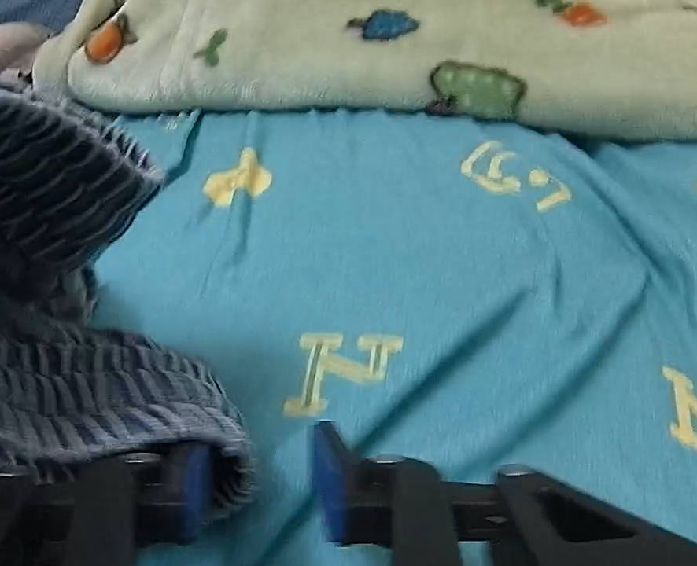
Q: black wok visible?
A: Nope
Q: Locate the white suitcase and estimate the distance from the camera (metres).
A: No white suitcase in view, so I can't say.
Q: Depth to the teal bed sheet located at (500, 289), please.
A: 0.240 meters
